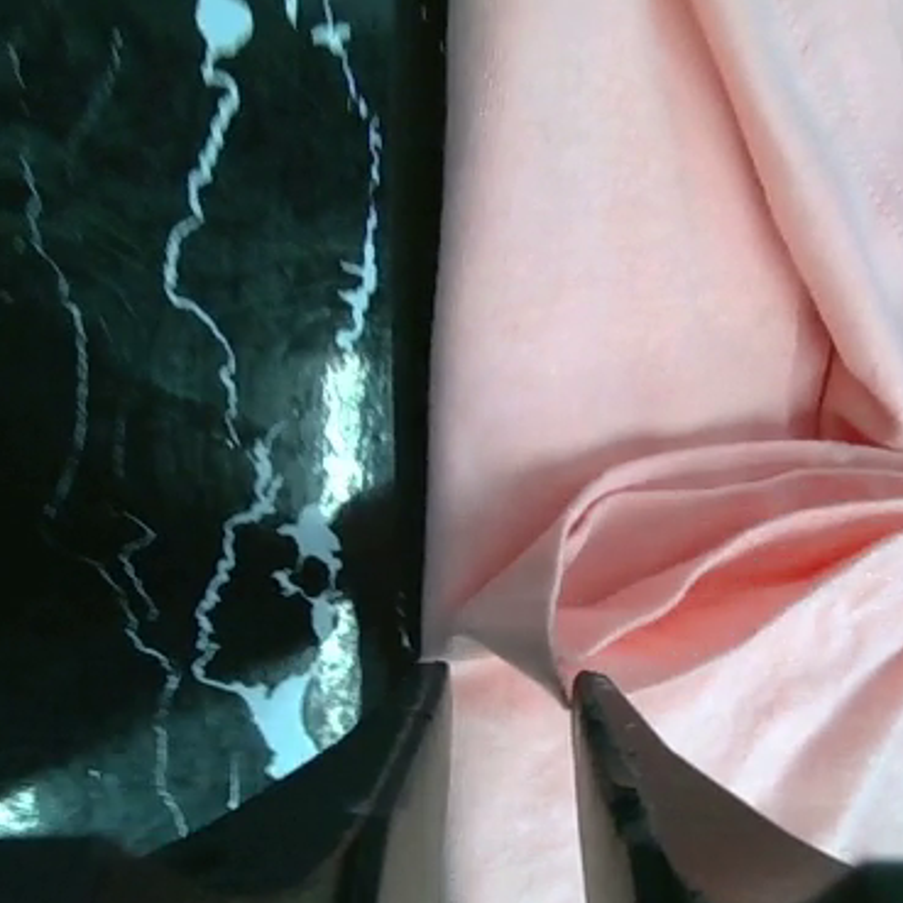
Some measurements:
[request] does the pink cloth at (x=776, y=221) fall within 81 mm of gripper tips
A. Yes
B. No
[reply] B
